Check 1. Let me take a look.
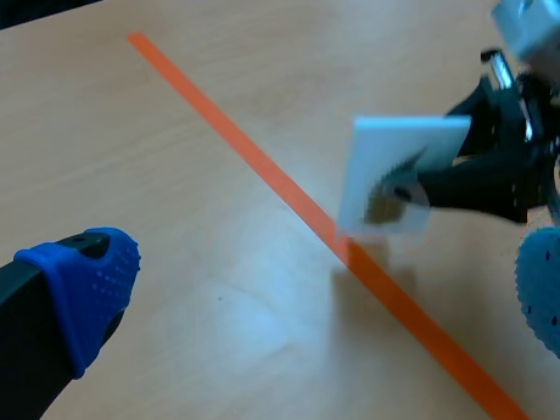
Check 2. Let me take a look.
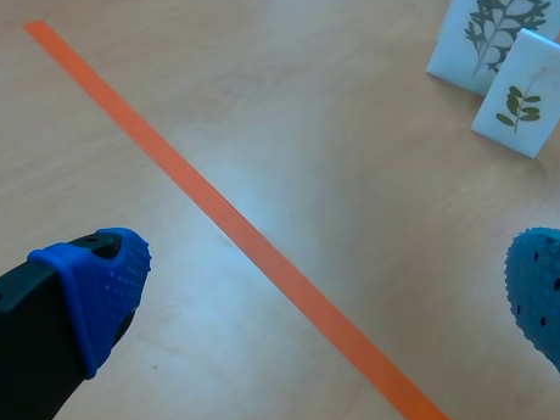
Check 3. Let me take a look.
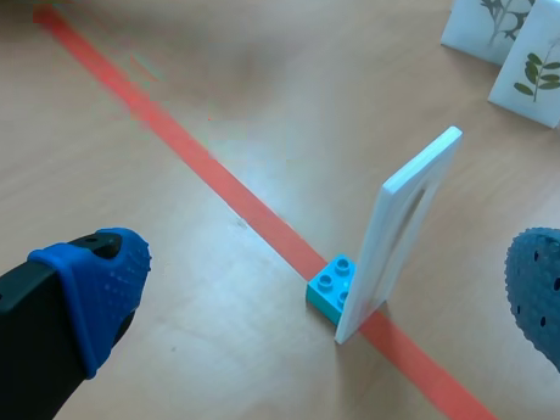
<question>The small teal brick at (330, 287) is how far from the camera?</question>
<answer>Roughly 278 millimeters</answer>
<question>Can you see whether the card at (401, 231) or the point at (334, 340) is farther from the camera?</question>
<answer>The point at (334, 340)</answer>
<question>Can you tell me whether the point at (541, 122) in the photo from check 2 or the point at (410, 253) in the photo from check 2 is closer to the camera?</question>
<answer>The point at (410, 253) in the photo from check 2</answer>
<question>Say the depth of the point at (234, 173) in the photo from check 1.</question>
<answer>Roughly 408 millimeters</answer>
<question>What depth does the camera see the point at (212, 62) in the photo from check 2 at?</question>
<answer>Roughly 438 millimeters</answer>
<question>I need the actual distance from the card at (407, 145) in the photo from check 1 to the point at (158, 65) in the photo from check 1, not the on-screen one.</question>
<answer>Roughly 323 millimeters</answer>
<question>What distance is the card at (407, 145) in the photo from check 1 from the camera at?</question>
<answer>Roughly 275 millimeters</answer>
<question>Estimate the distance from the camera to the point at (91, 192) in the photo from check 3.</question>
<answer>Roughly 334 millimeters</answer>
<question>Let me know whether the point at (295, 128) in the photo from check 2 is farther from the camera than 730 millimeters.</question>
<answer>Nope</answer>
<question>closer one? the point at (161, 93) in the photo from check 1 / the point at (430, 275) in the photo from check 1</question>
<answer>The point at (430, 275) in the photo from check 1</answer>
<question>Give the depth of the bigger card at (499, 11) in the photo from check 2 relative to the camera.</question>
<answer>Roughly 399 millimeters</answer>
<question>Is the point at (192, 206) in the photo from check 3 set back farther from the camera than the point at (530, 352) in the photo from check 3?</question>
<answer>Yep</answer>
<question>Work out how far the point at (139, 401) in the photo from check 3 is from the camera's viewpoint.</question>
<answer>Roughly 258 millimeters</answer>
